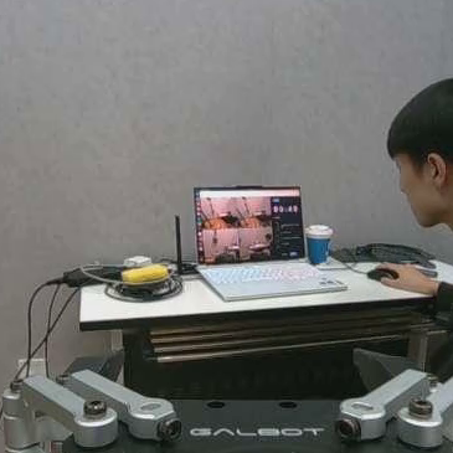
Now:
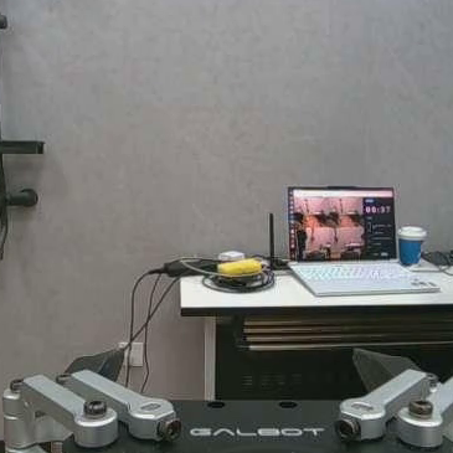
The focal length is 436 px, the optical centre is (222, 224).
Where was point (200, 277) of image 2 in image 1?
[102, 286]
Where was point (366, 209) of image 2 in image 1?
[274, 208]
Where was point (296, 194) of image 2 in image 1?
[202, 195]
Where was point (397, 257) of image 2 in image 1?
[306, 256]
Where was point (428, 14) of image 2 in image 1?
[328, 14]
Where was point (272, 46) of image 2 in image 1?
[173, 41]
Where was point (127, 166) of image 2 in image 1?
[18, 168]
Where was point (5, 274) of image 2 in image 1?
out of view
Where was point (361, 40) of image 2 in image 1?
[264, 38]
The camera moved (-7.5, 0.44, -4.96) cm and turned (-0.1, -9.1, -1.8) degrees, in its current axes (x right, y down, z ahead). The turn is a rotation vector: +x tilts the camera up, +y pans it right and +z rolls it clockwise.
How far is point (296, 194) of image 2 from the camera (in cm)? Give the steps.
Same point in image 1: (202, 195)
Lens distortion: small
With the camera's turn undone = (202, 195) rotated by (0.1, 9.1, 1.8) degrees = (272, 195)
Disparity in x = 272 - 296 = -24 px
Pixels from centre = 272 - 222 = 50 px
Depth = (focal length * move right - pixels from centre * move ahead) / disparity = (436 * (-7.5) - 50 * (-4.96)) / (-24) = (-3270 - (-248)) / (-24) = -3022 / (-24) = 125.9 cm
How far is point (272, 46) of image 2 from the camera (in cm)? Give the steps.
Same point in image 1: (173, 41)
Lens distortion: small
With the camera's turn undone = (173, 41) rotated by (0.1, 9.1, 1.8) degrees = (248, 41)
Disparity in x = 248 - 272 = -24 px
Pixels from centre = 248 - 222 = 26 px
Depth = (focal length * move right - pixels from centre * move ahead) / disparity = (436 * (-7.5) - 26 * (-4.96)) / (-24) = (-3270 - (-128.96)) / (-24) = -3141.04 / (-24) = 130.9 cm
